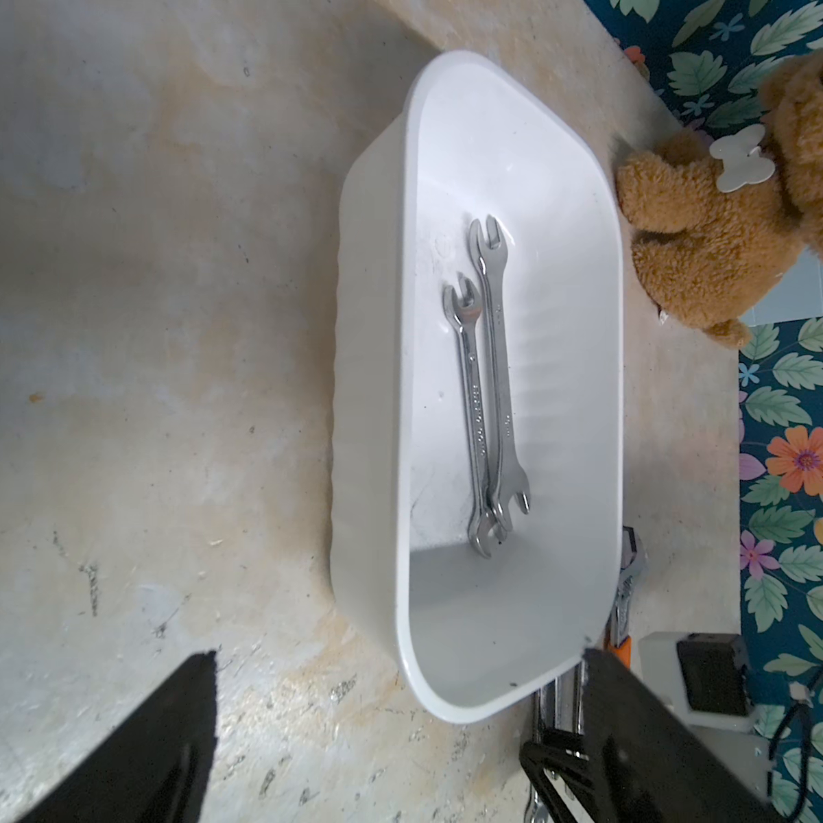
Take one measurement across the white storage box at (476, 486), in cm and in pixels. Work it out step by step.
Actual size ≈ 23.8 cm
Endpoints: (472, 721), (484, 59)
Apparent size = sqrt((484 - 472)^2 + (721 - 59)^2) = 662 px
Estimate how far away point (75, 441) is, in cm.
14.8
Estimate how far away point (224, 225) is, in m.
0.180
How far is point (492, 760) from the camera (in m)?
0.278
